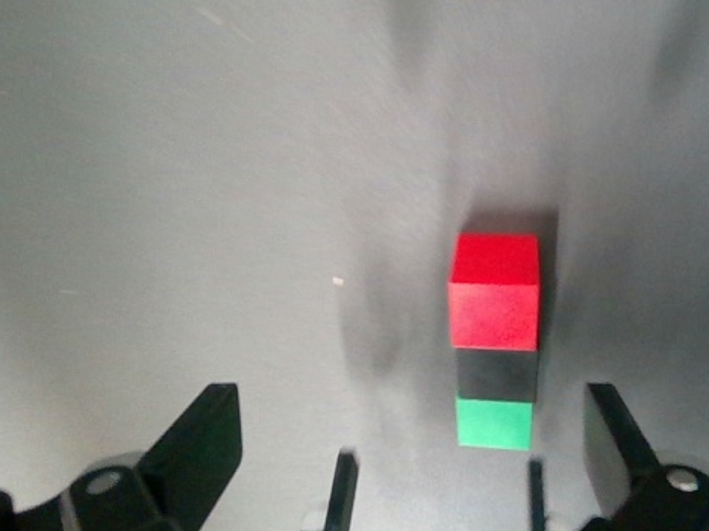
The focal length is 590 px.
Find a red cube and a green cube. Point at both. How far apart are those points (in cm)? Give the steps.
Red cube: at (493, 286), depth ≈ 20.8 cm
Green cube: at (490, 424), depth ≈ 28.1 cm
Gap across the image ≈ 7.8 cm
Depth gap = 28.1 - 20.8 = 7.3 cm
Distance = √(gap across the image² + depth gap²) = √(7.8² + 7.3²) = 10.7 cm
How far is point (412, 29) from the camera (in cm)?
20.3
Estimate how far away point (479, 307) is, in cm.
21.4
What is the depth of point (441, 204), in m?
0.24
